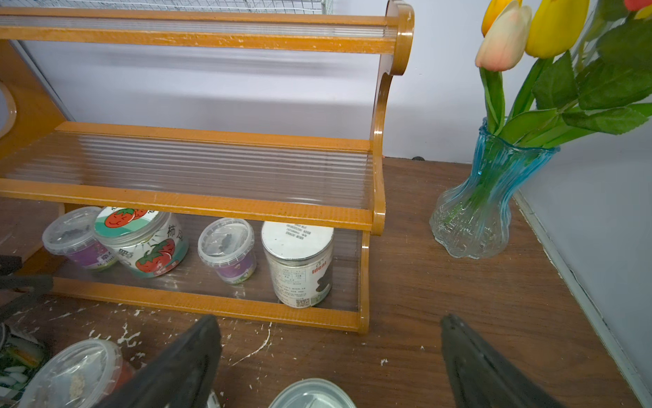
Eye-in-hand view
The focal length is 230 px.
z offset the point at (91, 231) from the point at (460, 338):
23.5 cm
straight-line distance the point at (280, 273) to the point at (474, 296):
28.5 cm
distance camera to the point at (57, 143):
33.0 cm
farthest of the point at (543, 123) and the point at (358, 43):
the point at (543, 123)
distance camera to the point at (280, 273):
27.0 cm
